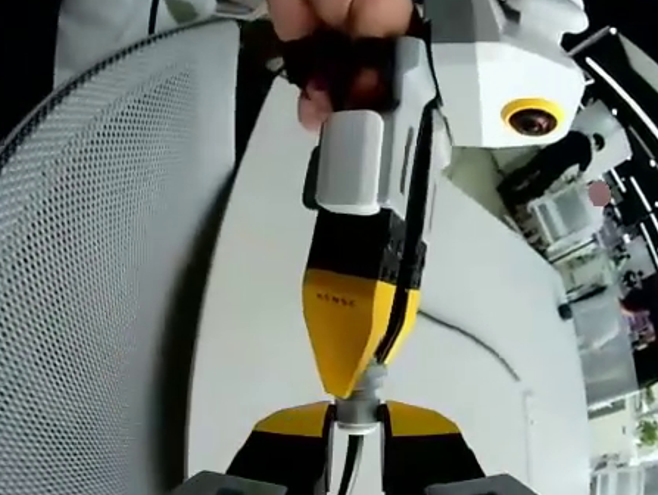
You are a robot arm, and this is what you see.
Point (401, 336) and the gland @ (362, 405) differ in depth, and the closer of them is the gland @ (362, 405).
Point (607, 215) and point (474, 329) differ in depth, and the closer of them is point (474, 329).
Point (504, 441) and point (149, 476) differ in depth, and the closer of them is point (149, 476).
